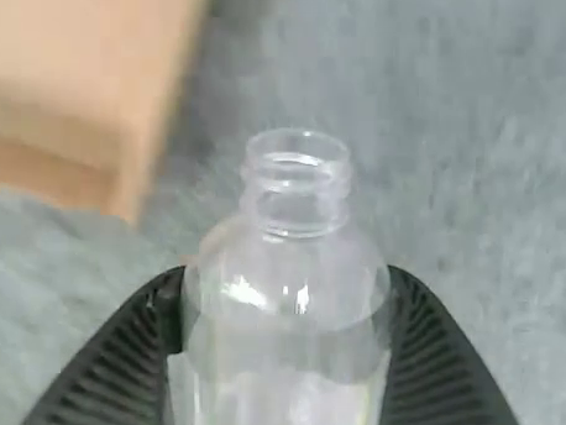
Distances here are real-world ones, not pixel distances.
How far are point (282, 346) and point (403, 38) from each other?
0.510ft

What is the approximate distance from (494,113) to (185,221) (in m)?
0.14

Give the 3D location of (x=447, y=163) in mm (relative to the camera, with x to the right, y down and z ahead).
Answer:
(73, -22, 245)

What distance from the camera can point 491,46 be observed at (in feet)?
0.76

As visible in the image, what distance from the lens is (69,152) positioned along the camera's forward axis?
0.23m

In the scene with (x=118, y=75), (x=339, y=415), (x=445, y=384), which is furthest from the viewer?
(x=118, y=75)

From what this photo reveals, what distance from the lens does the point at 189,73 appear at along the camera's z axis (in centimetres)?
22.5

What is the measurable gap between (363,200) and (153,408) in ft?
0.55

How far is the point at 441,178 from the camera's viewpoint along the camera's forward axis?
24.6 cm

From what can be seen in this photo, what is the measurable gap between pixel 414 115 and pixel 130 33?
0.12 meters

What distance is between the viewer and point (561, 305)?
27.0 cm

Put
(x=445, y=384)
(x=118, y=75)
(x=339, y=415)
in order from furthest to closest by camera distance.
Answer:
(x=118, y=75), (x=339, y=415), (x=445, y=384)

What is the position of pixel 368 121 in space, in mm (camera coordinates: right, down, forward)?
(37, -39, 236)

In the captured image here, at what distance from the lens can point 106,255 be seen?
23.9 cm

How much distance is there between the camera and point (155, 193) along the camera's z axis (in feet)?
0.77

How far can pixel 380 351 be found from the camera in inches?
4.94

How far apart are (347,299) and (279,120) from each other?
0.13m

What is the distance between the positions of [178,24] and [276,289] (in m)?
0.14

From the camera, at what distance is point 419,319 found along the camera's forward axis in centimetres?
11.3

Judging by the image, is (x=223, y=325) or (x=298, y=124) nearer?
(x=223, y=325)

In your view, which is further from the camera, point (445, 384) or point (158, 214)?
point (158, 214)

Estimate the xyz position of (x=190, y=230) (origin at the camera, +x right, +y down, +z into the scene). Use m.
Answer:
(-0.039, 0.008, 0.240)
